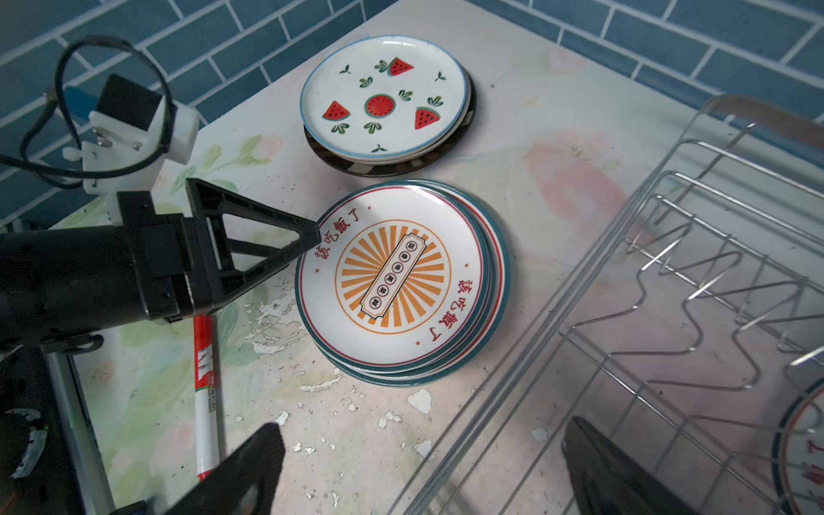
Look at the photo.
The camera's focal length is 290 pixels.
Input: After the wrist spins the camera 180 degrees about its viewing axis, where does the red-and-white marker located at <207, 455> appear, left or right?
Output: right
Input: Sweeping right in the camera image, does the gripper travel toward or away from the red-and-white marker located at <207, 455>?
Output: away from
